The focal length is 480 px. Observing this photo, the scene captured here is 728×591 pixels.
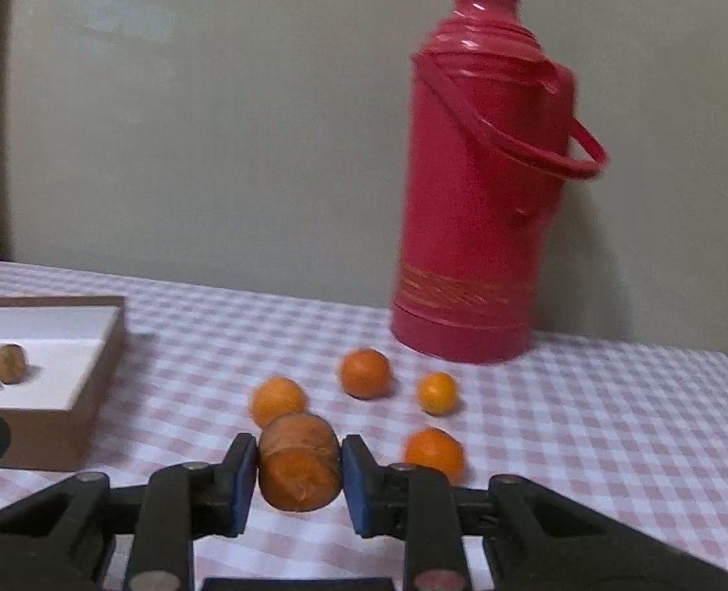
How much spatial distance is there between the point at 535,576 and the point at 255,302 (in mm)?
533

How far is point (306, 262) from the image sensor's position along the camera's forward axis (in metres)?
0.626

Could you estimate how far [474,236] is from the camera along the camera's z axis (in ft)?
1.417

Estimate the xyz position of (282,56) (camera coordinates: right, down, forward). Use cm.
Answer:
(-9.4, -30.5, 55.6)

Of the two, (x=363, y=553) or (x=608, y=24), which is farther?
(x=608, y=24)

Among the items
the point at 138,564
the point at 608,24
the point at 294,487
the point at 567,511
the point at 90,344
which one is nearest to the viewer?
the point at 138,564

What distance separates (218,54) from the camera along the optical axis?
1.855 feet

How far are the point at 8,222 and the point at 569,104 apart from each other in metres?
0.870

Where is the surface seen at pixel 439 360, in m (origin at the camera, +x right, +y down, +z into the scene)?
(0.074, 0.061, 0.462)

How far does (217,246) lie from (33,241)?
369mm

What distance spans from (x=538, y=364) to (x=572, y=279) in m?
0.160

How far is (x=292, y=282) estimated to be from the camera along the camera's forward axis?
63.7cm

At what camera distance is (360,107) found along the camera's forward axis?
56.1 cm

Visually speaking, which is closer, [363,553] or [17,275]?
[363,553]

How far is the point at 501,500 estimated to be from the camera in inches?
3.33

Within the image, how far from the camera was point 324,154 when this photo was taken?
58.4 cm

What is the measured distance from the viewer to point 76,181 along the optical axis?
0.648 metres

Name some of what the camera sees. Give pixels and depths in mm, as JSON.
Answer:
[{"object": "carrot chunk", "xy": [299, 465], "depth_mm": 121}]
